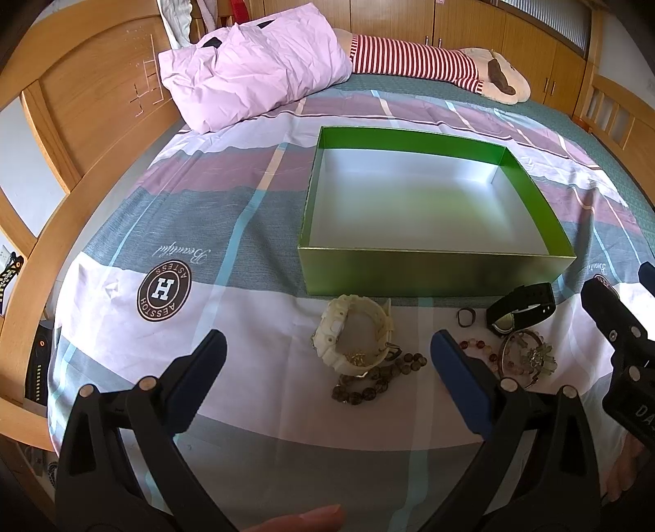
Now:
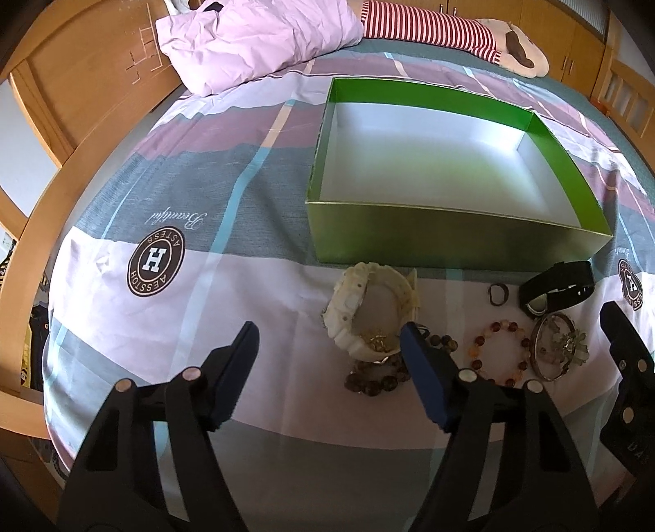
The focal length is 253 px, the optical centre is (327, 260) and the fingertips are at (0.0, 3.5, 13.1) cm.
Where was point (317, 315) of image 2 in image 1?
[308, 338]
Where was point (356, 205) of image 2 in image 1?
[340, 250]
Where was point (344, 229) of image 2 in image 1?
[330, 269]
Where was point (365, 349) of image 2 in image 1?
[347, 365]
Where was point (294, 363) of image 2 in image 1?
[289, 378]
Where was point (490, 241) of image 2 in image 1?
[459, 272]
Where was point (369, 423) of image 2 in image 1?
[353, 428]
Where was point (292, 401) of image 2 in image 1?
[287, 410]
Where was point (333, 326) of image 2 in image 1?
[320, 347]
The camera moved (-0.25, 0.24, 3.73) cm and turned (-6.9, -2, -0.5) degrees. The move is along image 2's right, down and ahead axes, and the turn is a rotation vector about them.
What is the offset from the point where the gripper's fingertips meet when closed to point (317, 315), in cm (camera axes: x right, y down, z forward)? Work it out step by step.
Same point in image 1: (308, 338)
Lens distortion: too large to triangulate
Depth ≈ 18.1 cm
Right of the camera = (x - centre x) * depth / focal length = (317 - 327) * 18.1 / 253 = -0.7 cm
Down from the camera = (y - centre y) * depth / focal length = (315 - 260) * 18.1 / 253 = 3.9 cm
From the fingertips = (right, down, depth) - fingertips = (-0.7, 3.9, 18.1) - (0.0, 3.5, 13.1) = (-0.7, 0.4, 5.0) cm
Would the fingertips close on that exact spot? no
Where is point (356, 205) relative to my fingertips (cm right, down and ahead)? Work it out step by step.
Same point in image 1: (340, 250)
Lens distortion: too large to triangulate
Depth ≈ 13.6 cm
Right of the camera = (x - centre x) * depth / focal length = (356 - 327) * 13.6 / 253 = 1.6 cm
Down from the camera = (y - centre y) * depth / focal length = (205 - 260) * 13.6 / 253 = -3.0 cm
From the fingertips = (right, down, depth) - fingertips = (1.6, -3.0, 13.6) - (0.0, 3.5, 13.1) = (1.6, -6.5, 0.5) cm
Would the fingertips close on that exact spot? no
